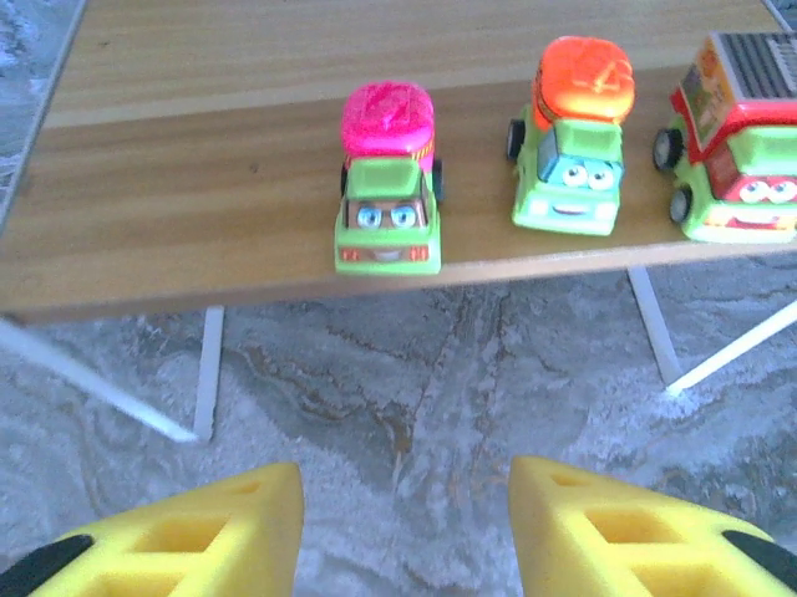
> Looking at the front of a transparency of this image, is the red-fronted truck seen at (735, 137) on the left or right of the pink-topped truck seen at (389, 174)?
a) right
b) left
a
> If I put my fingers on the right side of the pink-topped truck seen at (389, 174), from the camera's view, are they between the pink-topped truck seen at (389, 174) and the red-fronted truck seen at (735, 137)?
a) no
b) yes
b
